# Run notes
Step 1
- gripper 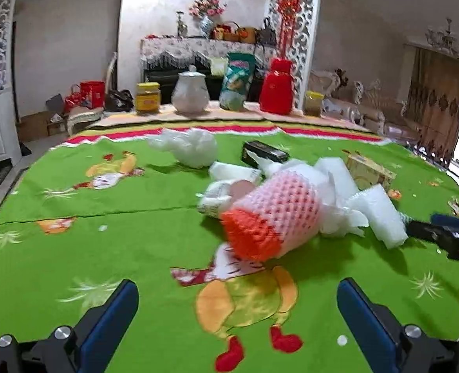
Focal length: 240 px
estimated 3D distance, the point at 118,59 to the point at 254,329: 2.83 m
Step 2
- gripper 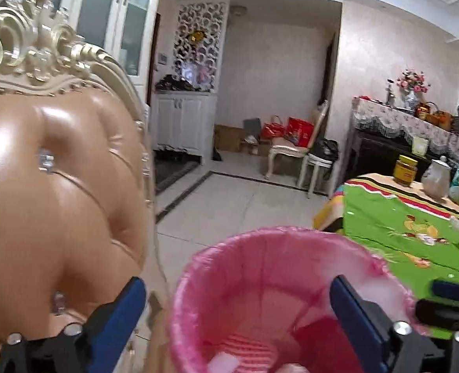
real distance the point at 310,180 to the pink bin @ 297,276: 2.65 m
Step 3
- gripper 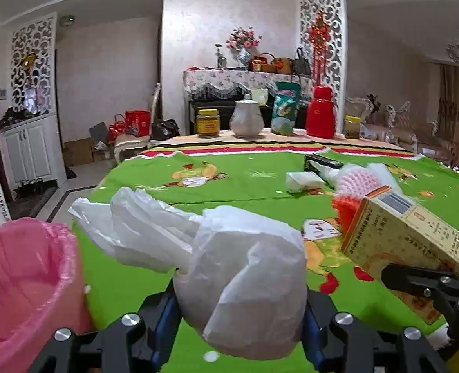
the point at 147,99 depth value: 3.58 m
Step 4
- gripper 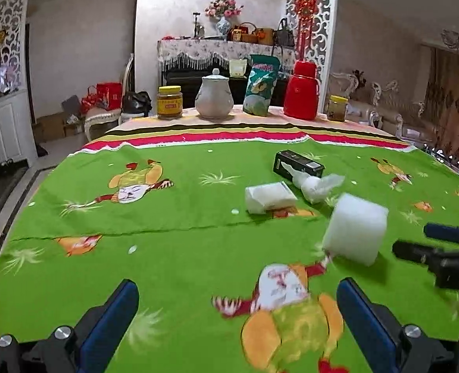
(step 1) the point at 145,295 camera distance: 0.19 m
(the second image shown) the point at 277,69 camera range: 3.60 m
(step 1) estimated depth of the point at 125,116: 0.75 m
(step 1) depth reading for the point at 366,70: 3.57 m
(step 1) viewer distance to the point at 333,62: 3.30 m
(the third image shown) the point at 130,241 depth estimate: 0.09 m
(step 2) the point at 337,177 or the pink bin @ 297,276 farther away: The point at 337,177
